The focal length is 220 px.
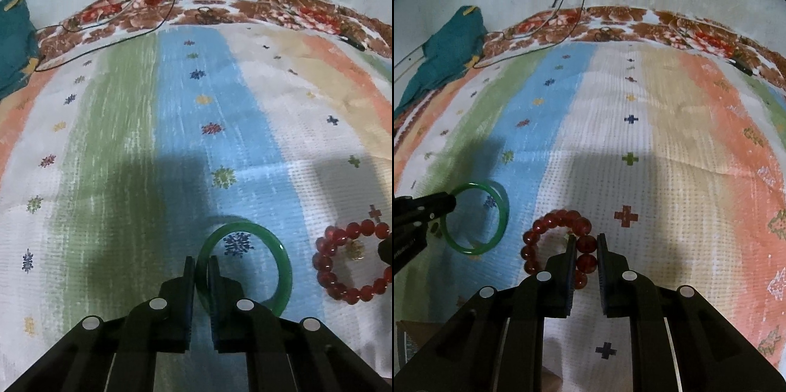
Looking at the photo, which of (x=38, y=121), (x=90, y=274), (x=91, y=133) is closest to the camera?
(x=90, y=274)

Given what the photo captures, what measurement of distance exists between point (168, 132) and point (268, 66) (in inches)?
7.86

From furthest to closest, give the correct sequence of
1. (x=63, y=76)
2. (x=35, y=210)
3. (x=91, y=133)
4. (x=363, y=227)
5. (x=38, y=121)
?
(x=63, y=76)
(x=38, y=121)
(x=91, y=133)
(x=35, y=210)
(x=363, y=227)

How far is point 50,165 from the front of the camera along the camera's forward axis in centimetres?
19.9

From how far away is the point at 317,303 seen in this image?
0.128 metres

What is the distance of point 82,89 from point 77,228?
0.228 meters

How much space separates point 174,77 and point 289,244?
0.248 m

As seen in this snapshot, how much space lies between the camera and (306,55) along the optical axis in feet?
1.005

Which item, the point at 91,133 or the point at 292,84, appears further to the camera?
the point at 292,84

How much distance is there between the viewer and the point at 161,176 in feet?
0.612

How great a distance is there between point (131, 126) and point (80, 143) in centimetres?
6.1

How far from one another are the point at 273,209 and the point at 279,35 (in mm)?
424

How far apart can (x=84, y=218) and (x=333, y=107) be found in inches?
12.39

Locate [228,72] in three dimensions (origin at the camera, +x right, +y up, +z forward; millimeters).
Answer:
(44, 172, 261)

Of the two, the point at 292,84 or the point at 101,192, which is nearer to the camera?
the point at 101,192

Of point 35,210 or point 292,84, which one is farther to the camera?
point 292,84

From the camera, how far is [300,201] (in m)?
0.166

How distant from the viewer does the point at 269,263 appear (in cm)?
14.6

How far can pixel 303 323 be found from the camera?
2.25 inches

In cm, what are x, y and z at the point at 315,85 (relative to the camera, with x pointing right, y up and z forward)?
(17.1, 16.4, 24.9)

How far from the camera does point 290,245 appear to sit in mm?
151

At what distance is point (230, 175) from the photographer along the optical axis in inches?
7.18

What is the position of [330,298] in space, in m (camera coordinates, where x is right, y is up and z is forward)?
(0.104, -0.077, 0.128)
